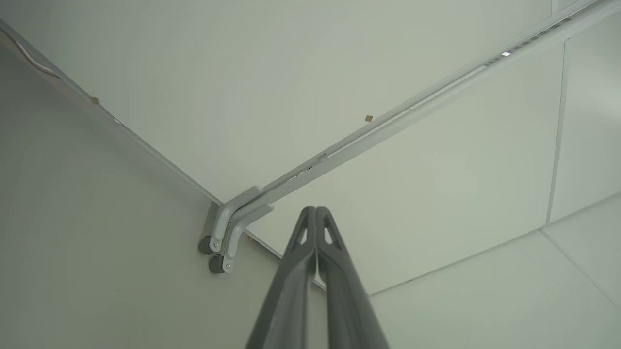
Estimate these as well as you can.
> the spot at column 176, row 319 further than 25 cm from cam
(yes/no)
Yes.
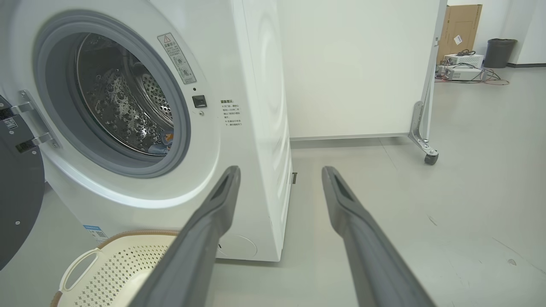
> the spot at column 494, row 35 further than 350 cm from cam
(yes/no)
No.
